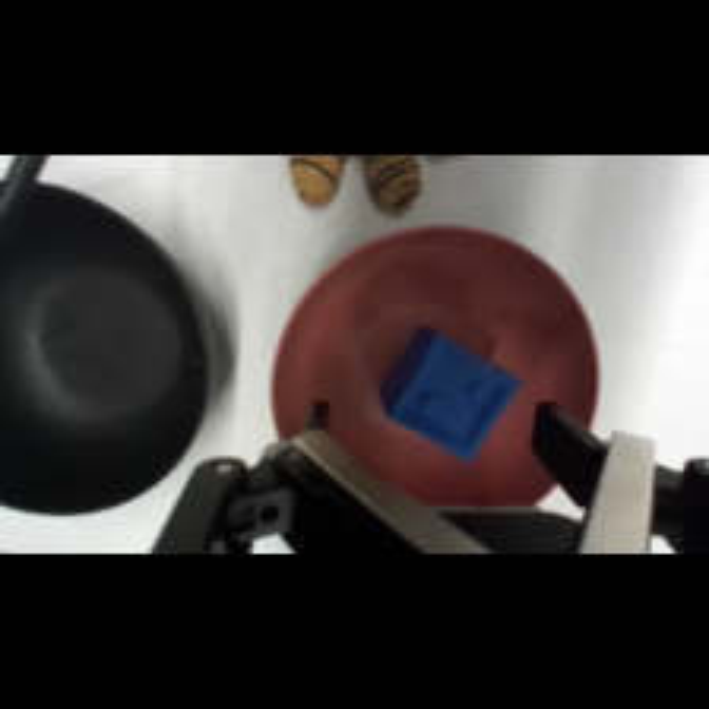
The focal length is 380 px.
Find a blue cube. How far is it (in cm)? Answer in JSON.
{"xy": [438, 390], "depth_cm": 20.4}
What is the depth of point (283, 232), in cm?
23.9
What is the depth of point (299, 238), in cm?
23.9
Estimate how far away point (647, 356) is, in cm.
25.8
